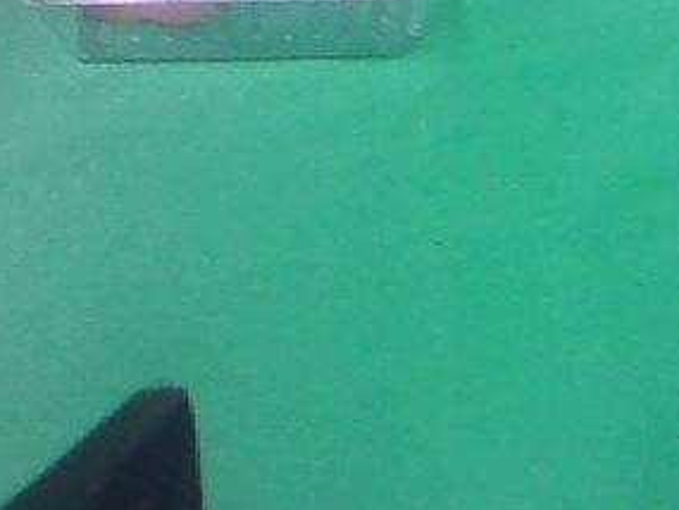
Query: Distance of the spot at x=437, y=396 from the lens in millimeters? Leave out the unit.
Result: 366
Query: How far is the spot at x=165, y=284 from me, looking through this camera in millimeters? Leave out the unit.
Result: 393
Query: From this vantage point, how far off is the spot at x=146, y=375 in millimeters? Leave out the unit.
Result: 381
Query: how far is the spot at x=146, y=375 from the spot at x=229, y=56 in real life
Answer in millimeters. Leave out the unit.
Result: 117
Query: Let me know the depth of the spot at x=382, y=322. Answer in millimeters. Leave out the unit.
Result: 377
Query: How much distance separates the camera from the spot at x=513, y=194 in millimeters? Leave out the unit.
Result: 390
